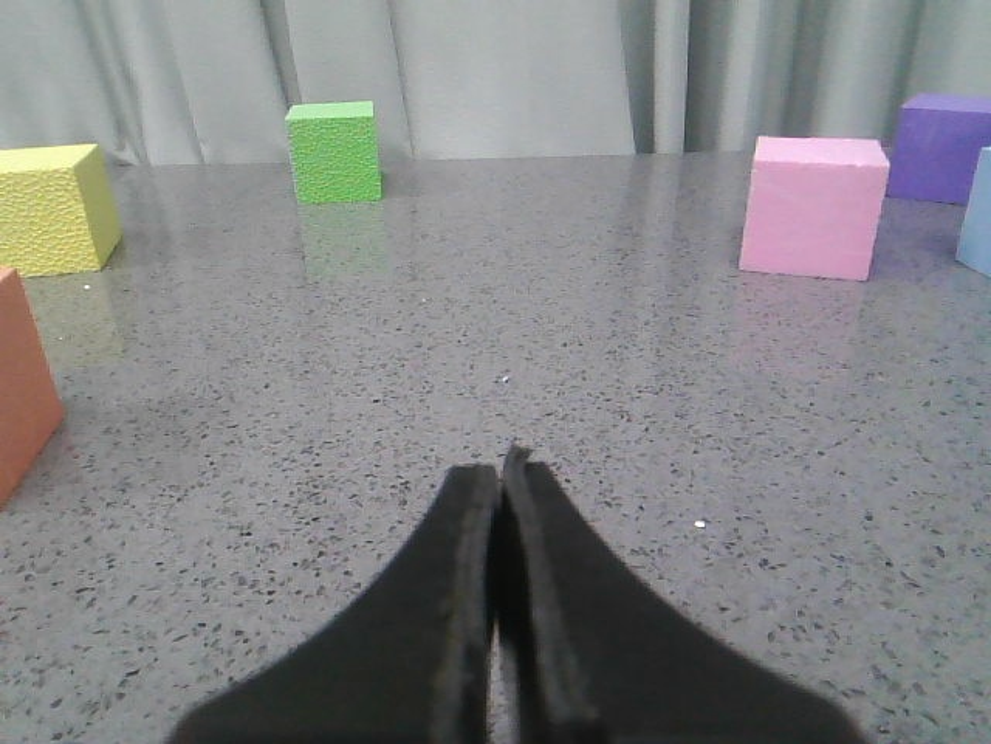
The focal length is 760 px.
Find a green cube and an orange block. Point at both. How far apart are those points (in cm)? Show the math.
Green cube: at (335, 152), depth ≈ 53.7 cm
Orange block: at (24, 382), depth ≈ 26.8 cm
Difference across the image ≈ 15.5 cm
Depth difference = 53.7 - 26.8 = 26.9 cm
Total distance = √(difference across the image² + depth difference²) = √(15.5² + 26.9²) = 31.0 cm
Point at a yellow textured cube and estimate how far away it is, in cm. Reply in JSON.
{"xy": [53, 211], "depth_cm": 41.9}
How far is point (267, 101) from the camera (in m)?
0.65
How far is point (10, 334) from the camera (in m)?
0.26
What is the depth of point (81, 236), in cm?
42.8
